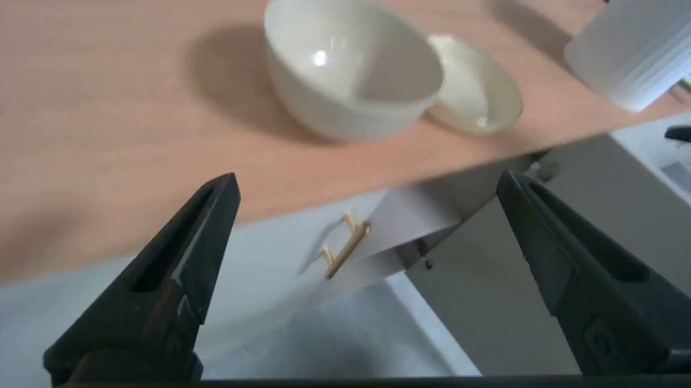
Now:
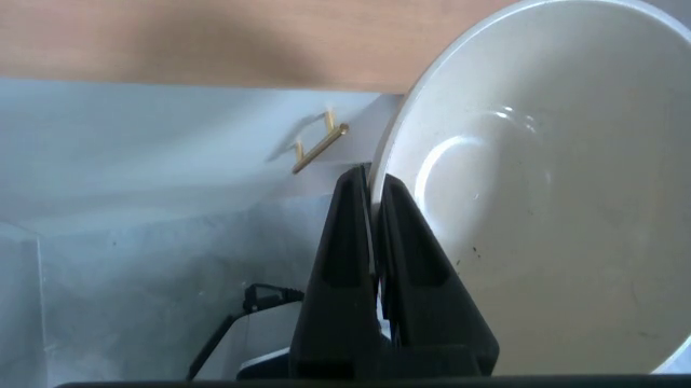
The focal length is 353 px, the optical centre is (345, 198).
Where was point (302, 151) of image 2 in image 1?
[331, 256]
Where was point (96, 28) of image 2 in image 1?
[145, 205]
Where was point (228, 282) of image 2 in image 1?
out of view
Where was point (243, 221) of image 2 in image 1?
[285, 337]
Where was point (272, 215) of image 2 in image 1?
[312, 323]
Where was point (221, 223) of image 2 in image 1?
[264, 345]
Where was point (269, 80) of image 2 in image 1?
[292, 206]
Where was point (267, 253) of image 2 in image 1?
[316, 366]
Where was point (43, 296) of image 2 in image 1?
out of view
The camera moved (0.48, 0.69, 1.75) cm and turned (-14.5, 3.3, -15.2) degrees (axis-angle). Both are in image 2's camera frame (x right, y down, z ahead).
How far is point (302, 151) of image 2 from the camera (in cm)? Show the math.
In image 1: (331, 256)
Lens distortion: small
With the camera's turn undone = (331, 256) rotated by (14.5, -3.3, 15.2) degrees = (308, 159)
Shift in y = 159 - 151 = 8 px, too small to triangulate
Depth: about 44.7 cm
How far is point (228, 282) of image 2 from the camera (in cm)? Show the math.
In image 1: out of view, so can't triangulate
Depth: about 91.5 cm
